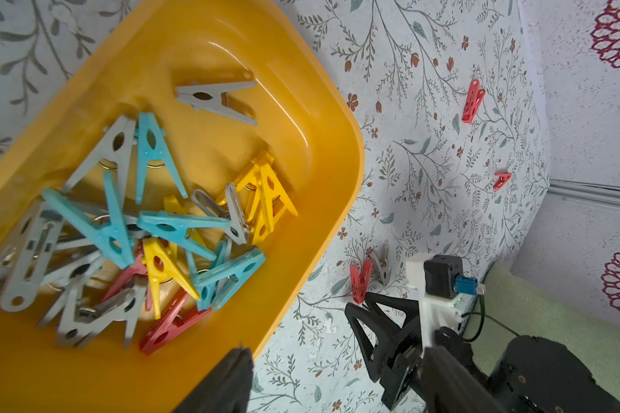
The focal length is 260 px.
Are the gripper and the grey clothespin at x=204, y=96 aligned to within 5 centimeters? no
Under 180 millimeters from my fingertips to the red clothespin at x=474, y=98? no
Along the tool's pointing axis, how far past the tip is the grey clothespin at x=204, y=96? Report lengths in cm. approximately 13.3 centimeters
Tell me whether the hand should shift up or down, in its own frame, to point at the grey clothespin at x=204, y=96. up
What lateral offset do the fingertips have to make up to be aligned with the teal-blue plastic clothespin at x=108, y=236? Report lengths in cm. 13.9 centimeters to the left
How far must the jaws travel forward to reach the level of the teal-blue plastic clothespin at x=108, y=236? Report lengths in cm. approximately 7.1 centimeters
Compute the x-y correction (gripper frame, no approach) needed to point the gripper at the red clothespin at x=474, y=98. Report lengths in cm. 19.9 centimeters to the right, then 5.7 centimeters up
